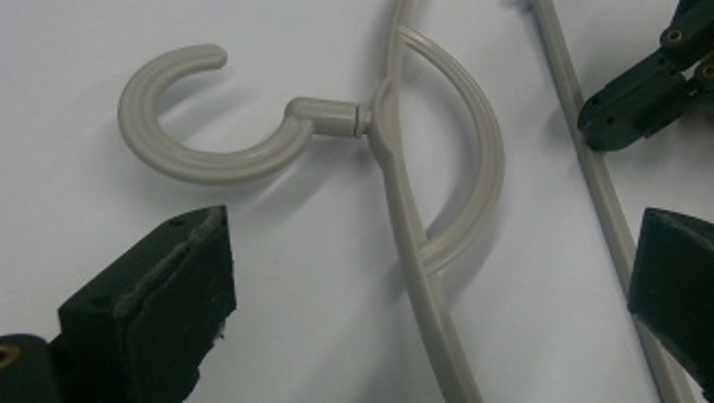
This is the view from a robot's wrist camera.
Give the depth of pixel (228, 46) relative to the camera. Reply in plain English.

22.8cm, roughly.

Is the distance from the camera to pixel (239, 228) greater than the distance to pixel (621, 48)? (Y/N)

N

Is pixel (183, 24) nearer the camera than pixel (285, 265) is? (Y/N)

N

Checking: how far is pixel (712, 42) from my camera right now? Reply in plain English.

Estimated at 17.5cm.

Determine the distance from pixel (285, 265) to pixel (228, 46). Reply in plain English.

Around 12.0cm.

